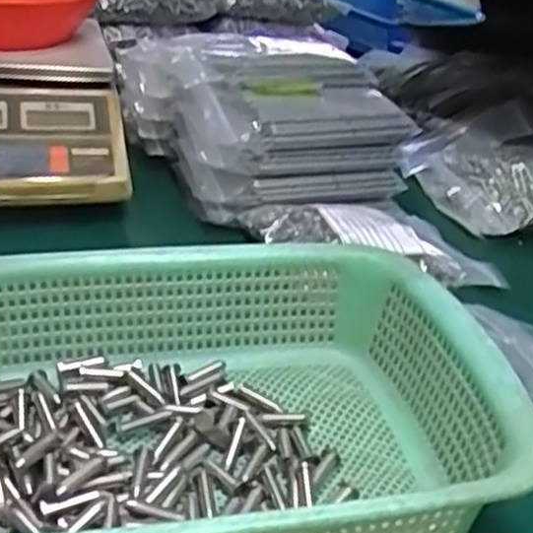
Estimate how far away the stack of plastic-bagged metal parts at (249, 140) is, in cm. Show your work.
Edge pixels: (130, 129), (416, 129)
True span: about 28.5 cm
Apparent span = 416 - 130 = 286 px
Focal length: about 760 px
Distance from the camera = focal length * true span / apparent span = 760 * 28.5 / 286 = 75.7 cm
